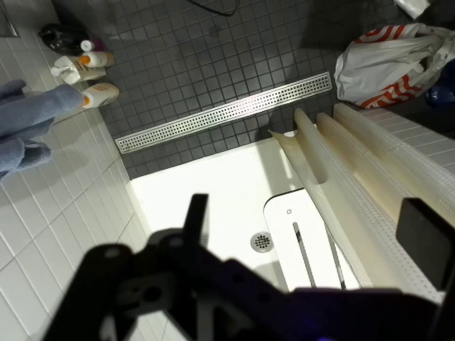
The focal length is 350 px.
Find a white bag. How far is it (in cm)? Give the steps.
Position in the image: (381, 74)
Edge pixels: (388, 26), (407, 99)
Size in pixels = sqrt((407 - 388)**2 + (99 - 26)**2) = 75 px
Real size ~ 30.8 cm
Distance = focal length * real size / size in pixels = 350 * 30.8 / 75 = 143.7 cm
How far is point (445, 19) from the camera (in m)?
1.422
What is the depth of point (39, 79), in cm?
118.5
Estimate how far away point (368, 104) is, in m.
1.488
